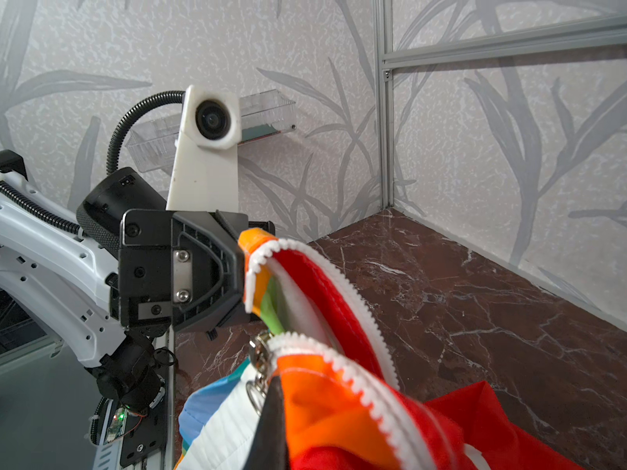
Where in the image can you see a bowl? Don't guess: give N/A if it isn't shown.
N/A
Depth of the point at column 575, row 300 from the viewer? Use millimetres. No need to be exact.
534 mm
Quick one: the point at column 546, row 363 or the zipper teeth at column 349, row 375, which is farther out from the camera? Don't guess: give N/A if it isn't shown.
The point at column 546, row 363
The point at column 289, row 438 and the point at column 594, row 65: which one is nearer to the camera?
The point at column 289, row 438
